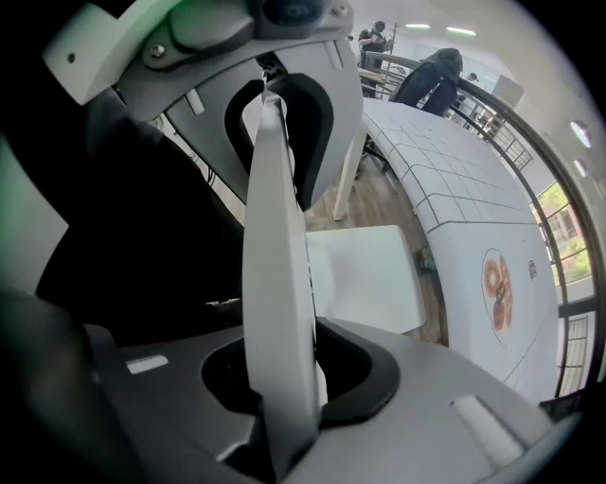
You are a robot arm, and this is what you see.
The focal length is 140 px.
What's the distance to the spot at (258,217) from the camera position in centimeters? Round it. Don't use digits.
six centimetres
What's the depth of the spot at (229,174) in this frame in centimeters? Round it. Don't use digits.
seven centimetres
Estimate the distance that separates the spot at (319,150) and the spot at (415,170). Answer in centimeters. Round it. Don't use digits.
twenty-three centimetres
